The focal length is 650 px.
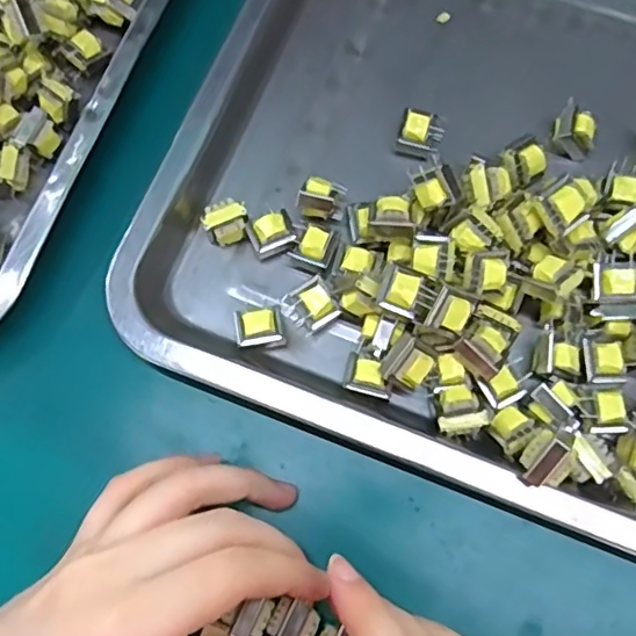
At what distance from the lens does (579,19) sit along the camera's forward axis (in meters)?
0.329

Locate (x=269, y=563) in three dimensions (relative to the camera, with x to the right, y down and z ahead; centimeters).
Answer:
(-1.6, 8.1, 21.4)

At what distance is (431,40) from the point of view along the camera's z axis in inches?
12.98

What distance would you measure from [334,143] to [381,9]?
0.079 meters

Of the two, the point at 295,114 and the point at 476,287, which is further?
the point at 295,114

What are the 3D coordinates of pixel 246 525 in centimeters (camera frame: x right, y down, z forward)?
(-2.5, 7.2, 22.5)

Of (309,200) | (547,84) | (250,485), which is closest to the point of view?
(250,485)

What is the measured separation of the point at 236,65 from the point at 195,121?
0.035 m

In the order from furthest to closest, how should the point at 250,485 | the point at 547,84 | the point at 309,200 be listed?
the point at 547,84 → the point at 309,200 → the point at 250,485

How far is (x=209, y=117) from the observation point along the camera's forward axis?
30.2 centimetres

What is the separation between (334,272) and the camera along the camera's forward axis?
0.284 metres

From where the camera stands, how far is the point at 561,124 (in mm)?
296

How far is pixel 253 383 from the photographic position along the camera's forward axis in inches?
10.58

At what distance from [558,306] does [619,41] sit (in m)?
0.155

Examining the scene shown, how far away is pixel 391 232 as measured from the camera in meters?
0.277

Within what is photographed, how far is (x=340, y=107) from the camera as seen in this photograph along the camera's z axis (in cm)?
31.8

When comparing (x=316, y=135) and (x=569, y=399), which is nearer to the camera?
(x=569, y=399)

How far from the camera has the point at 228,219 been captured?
0.939 feet

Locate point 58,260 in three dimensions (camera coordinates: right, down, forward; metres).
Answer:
(-0.113, -0.025, 0.285)

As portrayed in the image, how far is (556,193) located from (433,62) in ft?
0.370

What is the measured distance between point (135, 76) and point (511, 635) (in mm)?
289

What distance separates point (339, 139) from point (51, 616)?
0.230m
